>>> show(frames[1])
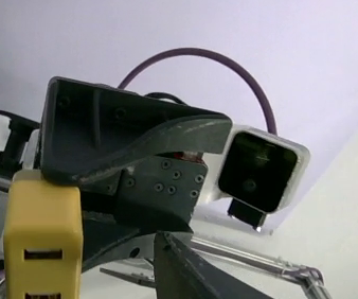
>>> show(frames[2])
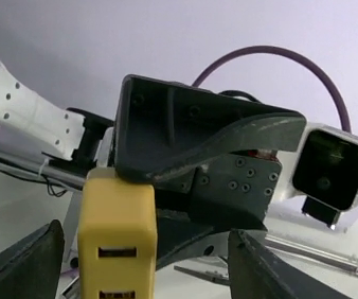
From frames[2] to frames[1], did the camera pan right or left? right
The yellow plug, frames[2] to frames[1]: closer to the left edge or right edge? left edge
